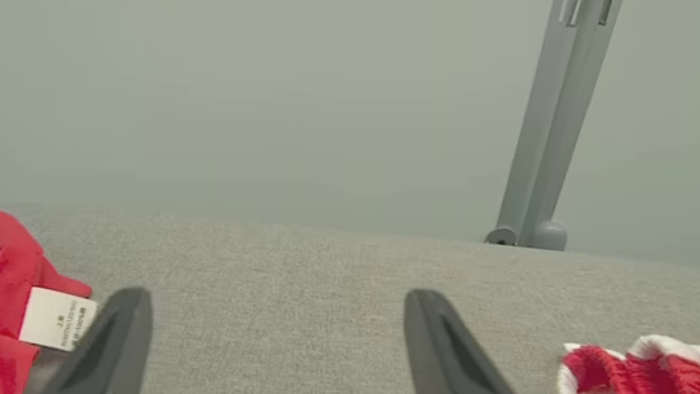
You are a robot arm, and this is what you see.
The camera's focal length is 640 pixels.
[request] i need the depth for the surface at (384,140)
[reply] 73.4 cm.
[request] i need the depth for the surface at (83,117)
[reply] 71.2 cm.
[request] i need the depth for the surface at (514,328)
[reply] 34.5 cm.
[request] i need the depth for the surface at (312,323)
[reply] 32.7 cm.
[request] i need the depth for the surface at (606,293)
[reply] 40.1 cm.
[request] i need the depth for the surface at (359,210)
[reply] 76.8 cm.
